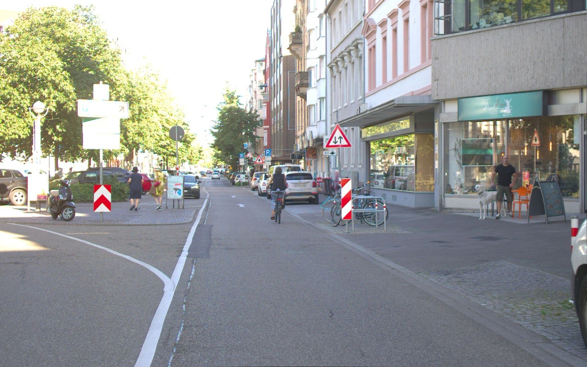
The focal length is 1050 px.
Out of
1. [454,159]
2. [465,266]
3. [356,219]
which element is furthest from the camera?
[454,159]

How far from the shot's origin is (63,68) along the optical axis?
167ft

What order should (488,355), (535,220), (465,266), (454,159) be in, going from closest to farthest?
(488,355), (465,266), (535,220), (454,159)

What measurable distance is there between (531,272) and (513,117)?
17058 millimetres

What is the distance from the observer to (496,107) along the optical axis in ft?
103

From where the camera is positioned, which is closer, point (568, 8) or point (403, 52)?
point (568, 8)

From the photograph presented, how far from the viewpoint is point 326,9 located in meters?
70.3

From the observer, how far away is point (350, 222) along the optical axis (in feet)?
96.6

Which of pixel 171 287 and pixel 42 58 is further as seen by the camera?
pixel 42 58

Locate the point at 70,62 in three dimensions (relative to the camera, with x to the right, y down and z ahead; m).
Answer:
(-10.71, -5.64, 50.71)

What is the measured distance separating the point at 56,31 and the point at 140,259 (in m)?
37.7

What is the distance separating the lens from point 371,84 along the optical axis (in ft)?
179

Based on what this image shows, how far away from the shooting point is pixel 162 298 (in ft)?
39.4

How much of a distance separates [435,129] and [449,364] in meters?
31.0

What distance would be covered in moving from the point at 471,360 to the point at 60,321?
4.35 meters

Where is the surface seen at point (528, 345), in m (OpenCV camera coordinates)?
(2.04, 1.42, 9.03)

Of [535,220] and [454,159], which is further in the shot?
[454,159]

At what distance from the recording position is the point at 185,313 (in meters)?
10.9

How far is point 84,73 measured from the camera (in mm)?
53250

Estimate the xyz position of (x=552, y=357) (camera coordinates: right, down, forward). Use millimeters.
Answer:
(2125, 1444, 8541)

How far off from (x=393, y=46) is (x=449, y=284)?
1331 inches

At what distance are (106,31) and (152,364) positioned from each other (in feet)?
185

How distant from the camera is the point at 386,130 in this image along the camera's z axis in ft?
154
